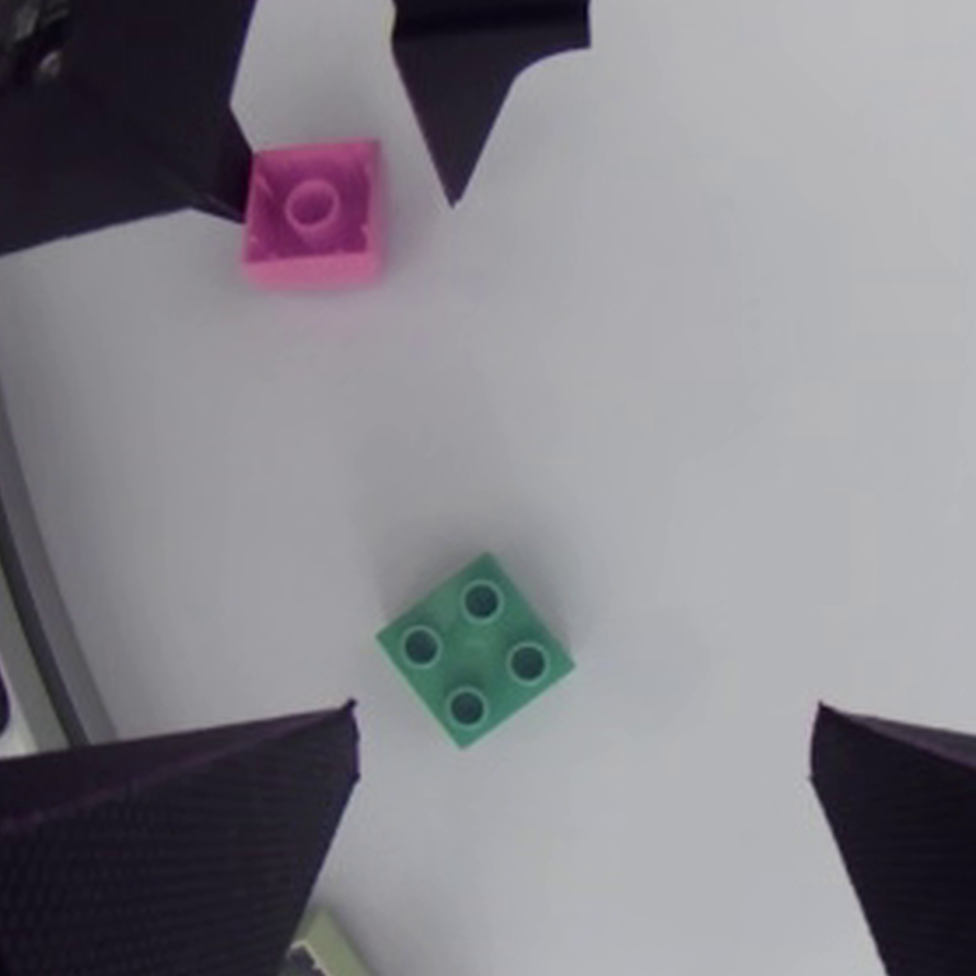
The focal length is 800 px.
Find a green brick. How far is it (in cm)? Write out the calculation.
Pixel: (467, 645)
Endpoints: (432, 596), (520, 709)
Size in the image = √((520 - 432)² + (709 - 596)²) = 143 px
Actual size ≈ 3.1 cm
Depth = focal length × actual size / size in the image = 800 × 3.1 / 143 = 17.3 cm
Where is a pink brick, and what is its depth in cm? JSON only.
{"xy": [320, 183], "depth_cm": 16.8}
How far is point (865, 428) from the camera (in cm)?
19.6
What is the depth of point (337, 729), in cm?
9.8
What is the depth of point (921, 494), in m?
0.20
